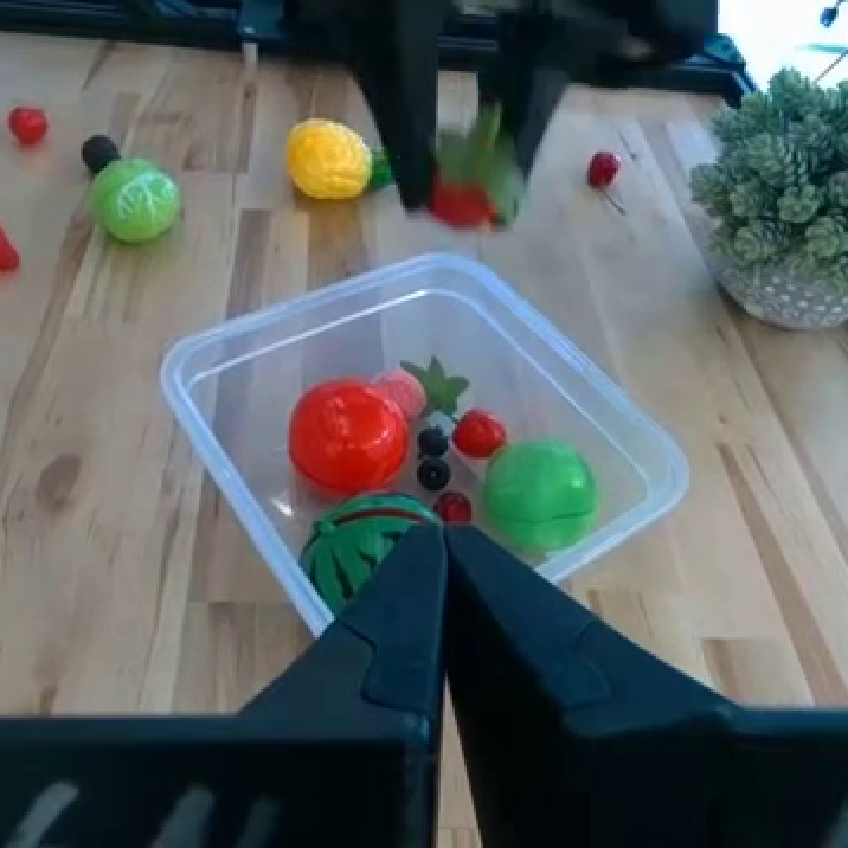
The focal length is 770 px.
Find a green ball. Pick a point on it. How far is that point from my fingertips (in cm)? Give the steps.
Where the fingertips would meet: pixel (451, 552), depth ≈ 10.9 cm
Green ball: pixel (133, 193), depth ≈ 44.1 cm
Forward = object depth − fingertip depth = 44.1 − 10.9 = 33.2 cm
Right of the fingertips ≈ -15.2 cm
Down from the fingertips ≈ -15.1 cm
Total distance = √(forward² + right² + down²) = √(33.2² + (-15.2)² + (-15.1)²) = 39.5 cm
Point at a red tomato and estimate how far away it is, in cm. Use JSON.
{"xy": [349, 429], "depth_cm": 32.7}
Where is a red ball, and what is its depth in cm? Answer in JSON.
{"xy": [607, 162], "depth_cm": 56.5}
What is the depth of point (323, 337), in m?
0.431
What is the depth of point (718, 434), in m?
0.424
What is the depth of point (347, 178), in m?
0.504
